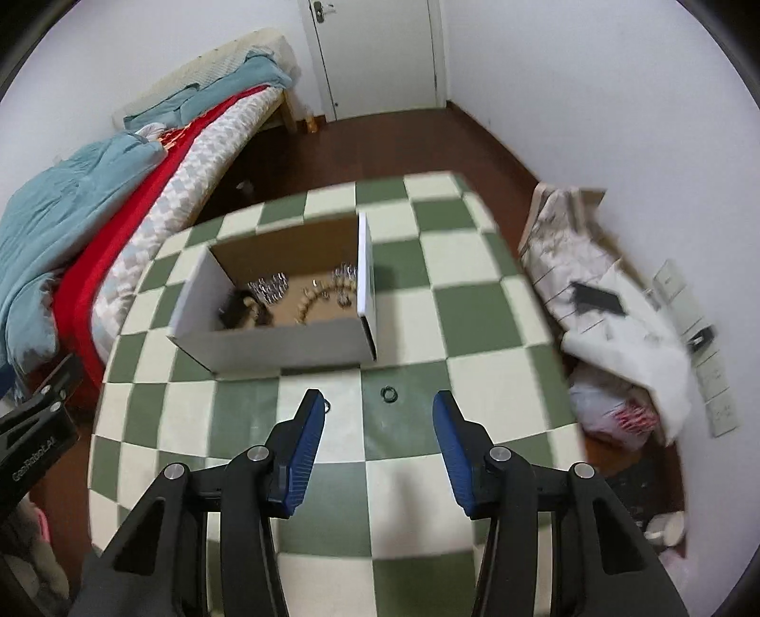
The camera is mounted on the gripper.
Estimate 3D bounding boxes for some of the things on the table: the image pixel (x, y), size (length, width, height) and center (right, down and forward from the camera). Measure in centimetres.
1. white cardboard box: [331, 334]; [18.5, 12.9, 7.1]; [-9.5, -1.3, 26.2] cm

